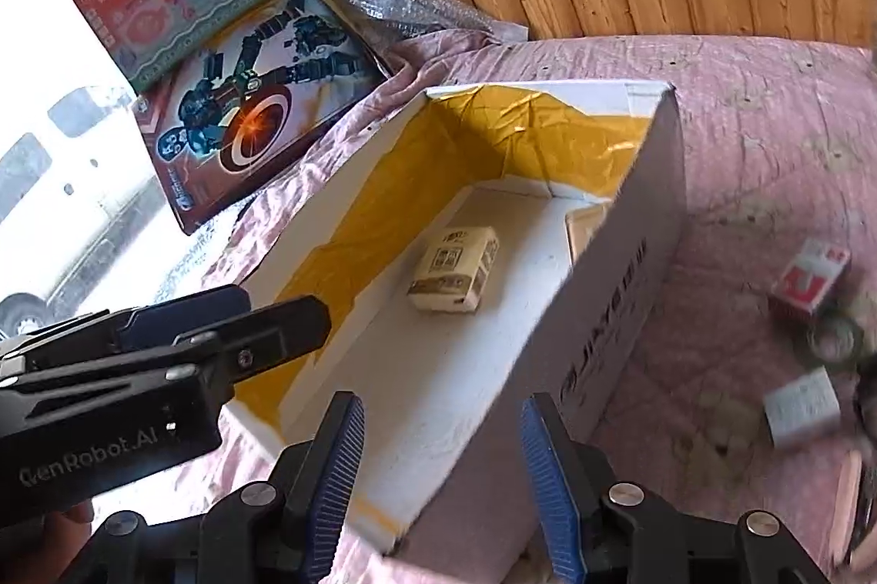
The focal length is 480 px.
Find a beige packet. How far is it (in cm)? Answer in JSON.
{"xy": [455, 268], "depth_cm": 37.0}
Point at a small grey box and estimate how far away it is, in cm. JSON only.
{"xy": [801, 405], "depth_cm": 19.1}
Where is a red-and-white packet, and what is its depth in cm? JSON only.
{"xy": [811, 276], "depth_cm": 23.4}
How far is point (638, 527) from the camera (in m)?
0.07
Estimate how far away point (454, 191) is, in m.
0.46
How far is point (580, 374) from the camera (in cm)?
21.9
